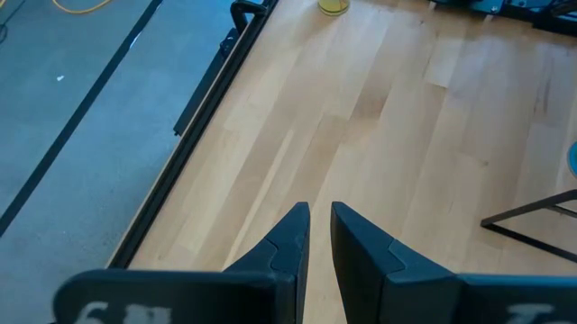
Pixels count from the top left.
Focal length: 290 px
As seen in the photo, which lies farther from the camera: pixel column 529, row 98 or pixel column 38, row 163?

pixel column 38, row 163

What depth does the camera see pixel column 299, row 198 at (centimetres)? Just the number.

48.4

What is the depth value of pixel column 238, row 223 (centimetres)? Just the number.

48.0

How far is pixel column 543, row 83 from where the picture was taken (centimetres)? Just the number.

50.8

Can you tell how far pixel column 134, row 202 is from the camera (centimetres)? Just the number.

138.0

